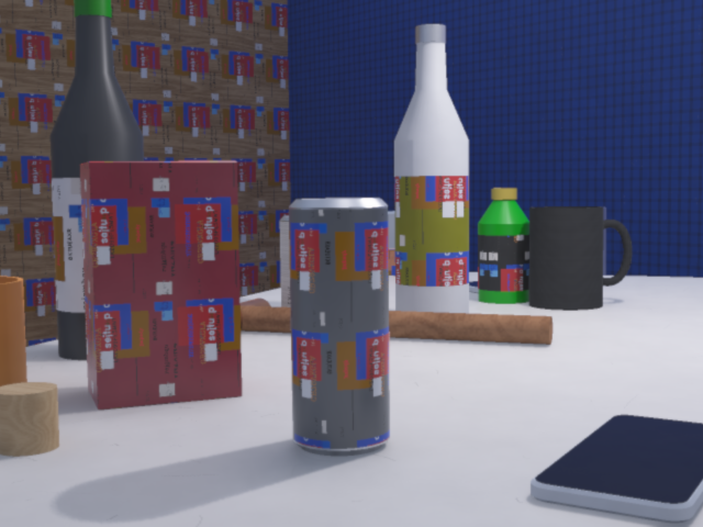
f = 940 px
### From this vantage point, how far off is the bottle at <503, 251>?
43.3 inches

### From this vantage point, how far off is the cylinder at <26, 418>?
19.6 inches

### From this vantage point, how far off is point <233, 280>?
24.6 inches

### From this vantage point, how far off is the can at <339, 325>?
18.9 inches

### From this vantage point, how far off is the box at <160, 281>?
23.9 inches

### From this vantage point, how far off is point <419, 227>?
36.7 inches

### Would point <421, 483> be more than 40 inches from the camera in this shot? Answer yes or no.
no

